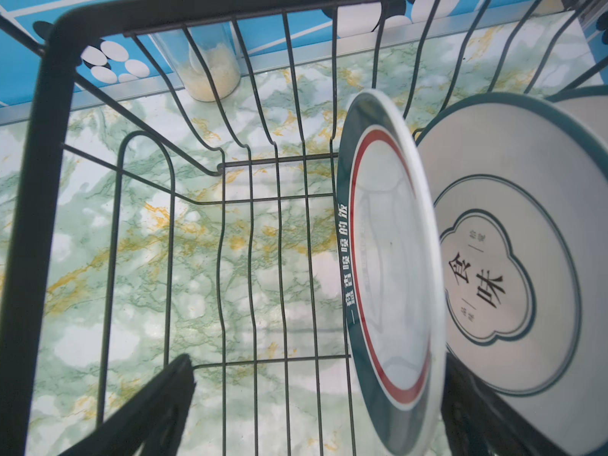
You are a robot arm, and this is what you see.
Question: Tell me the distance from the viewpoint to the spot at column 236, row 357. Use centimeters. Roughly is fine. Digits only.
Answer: 24

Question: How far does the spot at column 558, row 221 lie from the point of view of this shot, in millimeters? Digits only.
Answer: 104

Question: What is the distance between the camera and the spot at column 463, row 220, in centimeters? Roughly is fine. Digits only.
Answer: 16

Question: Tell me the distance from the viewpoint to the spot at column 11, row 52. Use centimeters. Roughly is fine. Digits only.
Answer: 27

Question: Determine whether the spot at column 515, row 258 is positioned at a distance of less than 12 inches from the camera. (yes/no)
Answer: yes

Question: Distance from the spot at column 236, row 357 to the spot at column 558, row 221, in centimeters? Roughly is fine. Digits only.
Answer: 24

